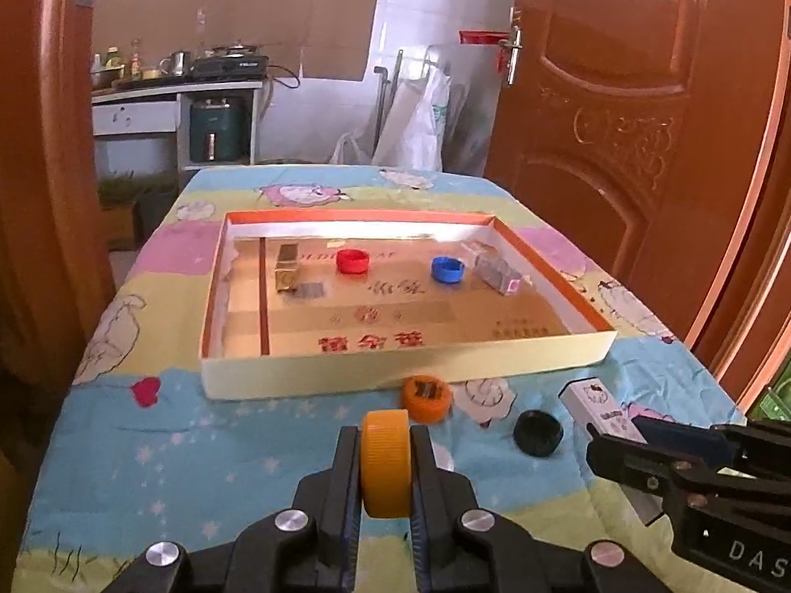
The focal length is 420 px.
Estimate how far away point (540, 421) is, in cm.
24.3
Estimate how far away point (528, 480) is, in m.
0.217
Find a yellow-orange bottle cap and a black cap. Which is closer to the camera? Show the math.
Yellow-orange bottle cap: pixel (385, 482), depth: about 9.7 cm
Black cap: pixel (536, 432), depth: about 23.6 cm
Compare the depths: 9.7 < 23.6
Closer: yellow-orange bottle cap
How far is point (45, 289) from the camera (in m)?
0.209
